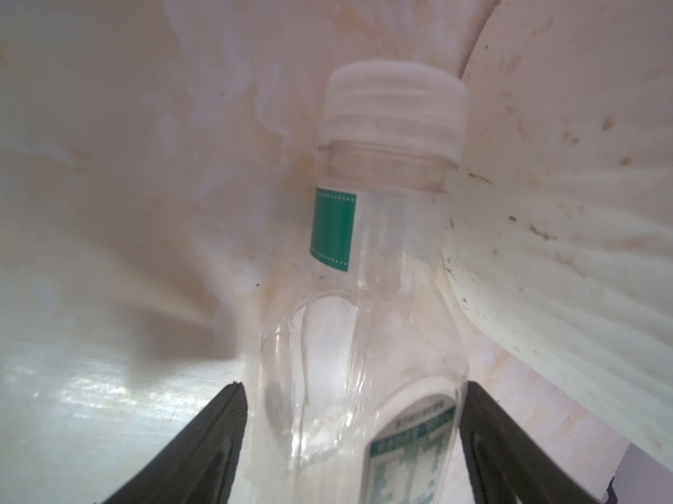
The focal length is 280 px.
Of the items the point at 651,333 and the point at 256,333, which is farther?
the point at 256,333

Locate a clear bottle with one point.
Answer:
(360, 332)

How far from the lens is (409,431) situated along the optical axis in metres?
0.074

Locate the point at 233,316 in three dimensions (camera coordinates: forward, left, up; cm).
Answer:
(10.7, 3.8, -2.2)

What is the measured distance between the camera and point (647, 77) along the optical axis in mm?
66

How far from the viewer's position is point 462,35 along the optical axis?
0.380 feet

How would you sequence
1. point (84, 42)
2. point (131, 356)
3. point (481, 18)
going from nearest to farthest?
1. point (84, 42)
2. point (131, 356)
3. point (481, 18)

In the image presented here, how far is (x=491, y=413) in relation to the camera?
7.8 cm

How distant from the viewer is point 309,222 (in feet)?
0.360

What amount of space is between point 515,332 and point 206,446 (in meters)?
0.124

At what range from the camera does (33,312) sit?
0.083 m

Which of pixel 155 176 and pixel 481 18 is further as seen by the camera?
pixel 481 18

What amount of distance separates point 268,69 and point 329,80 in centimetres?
2.1

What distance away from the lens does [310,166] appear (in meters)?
0.104

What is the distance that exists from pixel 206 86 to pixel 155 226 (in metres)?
0.042

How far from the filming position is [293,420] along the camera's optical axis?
12.1 centimetres

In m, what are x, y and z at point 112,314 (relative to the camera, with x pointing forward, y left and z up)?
(0.091, 0.068, -0.018)

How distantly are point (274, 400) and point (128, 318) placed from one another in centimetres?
6.2
